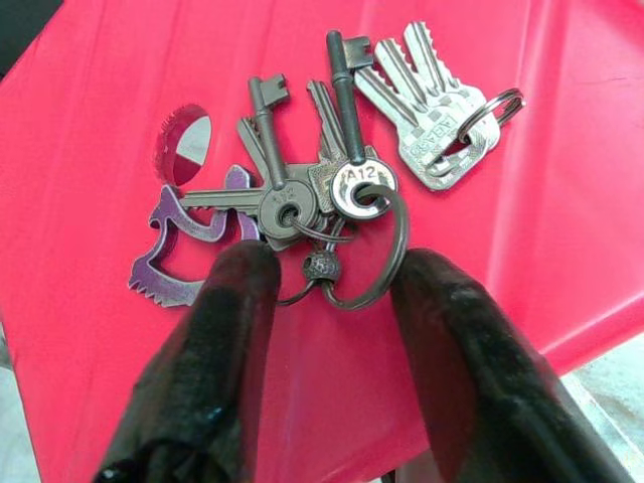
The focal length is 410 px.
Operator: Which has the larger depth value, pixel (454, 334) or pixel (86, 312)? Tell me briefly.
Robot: It would be pixel (86, 312).
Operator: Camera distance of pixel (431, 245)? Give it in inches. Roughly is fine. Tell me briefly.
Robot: That's 4 inches.
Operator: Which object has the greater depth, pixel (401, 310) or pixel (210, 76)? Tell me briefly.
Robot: Pixel (210, 76).
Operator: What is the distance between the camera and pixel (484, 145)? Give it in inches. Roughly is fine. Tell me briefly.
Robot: It's 4 inches away.
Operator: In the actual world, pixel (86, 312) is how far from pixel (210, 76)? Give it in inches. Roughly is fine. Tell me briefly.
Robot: That's roughly 4 inches.
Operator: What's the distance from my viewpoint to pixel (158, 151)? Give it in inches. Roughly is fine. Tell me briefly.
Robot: The depth is 6 inches.
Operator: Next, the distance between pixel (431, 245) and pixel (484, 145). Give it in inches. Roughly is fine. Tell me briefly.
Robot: Straight line: 1 inch.
